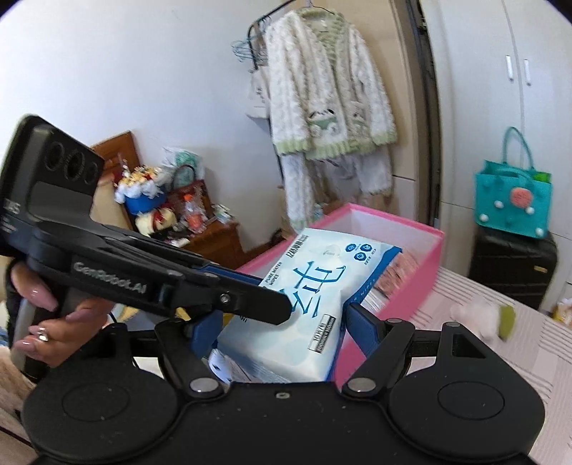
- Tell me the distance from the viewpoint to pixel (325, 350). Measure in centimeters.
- 12.1 cm
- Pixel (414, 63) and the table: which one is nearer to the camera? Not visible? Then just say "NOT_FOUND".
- the table
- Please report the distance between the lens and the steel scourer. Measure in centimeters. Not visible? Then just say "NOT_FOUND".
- NOT_FOUND
